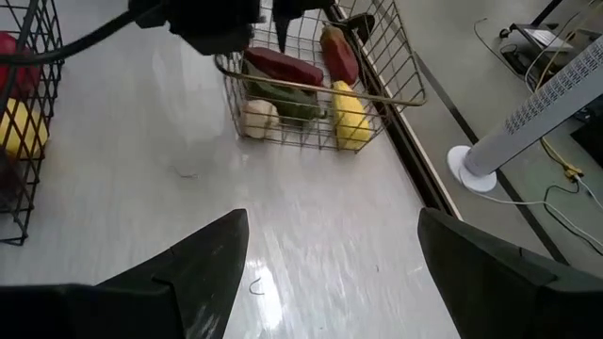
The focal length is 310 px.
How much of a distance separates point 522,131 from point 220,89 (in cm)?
143.6

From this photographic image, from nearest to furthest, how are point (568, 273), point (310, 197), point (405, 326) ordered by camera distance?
point (568, 273) → point (405, 326) → point (310, 197)

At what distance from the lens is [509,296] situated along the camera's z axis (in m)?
0.066

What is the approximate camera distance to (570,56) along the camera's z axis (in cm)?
246.2

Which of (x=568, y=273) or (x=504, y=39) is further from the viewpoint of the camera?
(x=504, y=39)

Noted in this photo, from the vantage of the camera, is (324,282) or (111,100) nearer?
(324,282)

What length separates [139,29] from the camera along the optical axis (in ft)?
1.508

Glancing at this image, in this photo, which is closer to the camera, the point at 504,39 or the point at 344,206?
the point at 344,206

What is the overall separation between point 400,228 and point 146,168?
12.07 inches

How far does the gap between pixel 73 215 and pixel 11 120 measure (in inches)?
4.09

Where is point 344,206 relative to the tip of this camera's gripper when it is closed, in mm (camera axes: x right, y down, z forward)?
(38, 25, 268)

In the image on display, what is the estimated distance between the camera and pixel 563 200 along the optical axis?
1.750 metres

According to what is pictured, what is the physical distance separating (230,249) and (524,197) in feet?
6.615

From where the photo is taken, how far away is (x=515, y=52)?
2.501 metres

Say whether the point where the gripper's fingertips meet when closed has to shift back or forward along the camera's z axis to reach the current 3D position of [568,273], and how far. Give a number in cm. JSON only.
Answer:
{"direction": "back", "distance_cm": 4.7}

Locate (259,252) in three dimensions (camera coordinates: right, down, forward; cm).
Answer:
(-4.7, 8.5, 32.2)

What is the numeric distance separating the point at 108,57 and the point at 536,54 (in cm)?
305.8

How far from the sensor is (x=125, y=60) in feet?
1.378

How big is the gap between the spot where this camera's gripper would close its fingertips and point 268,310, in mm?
222

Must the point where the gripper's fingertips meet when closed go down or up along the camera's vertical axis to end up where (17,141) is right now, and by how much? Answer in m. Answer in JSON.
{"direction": "up", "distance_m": 0.045}

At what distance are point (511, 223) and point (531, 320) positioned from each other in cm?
181.9

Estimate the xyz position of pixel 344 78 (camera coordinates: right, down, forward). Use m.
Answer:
(0.061, -0.142, 0.471)

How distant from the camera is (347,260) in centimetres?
34.0

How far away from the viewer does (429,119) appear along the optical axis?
183.6cm

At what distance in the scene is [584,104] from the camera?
47.35 inches

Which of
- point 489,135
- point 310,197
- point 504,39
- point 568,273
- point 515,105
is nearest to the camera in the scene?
point 568,273

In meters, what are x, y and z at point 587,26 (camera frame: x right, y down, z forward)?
(2.593, -1.323, 2.802)
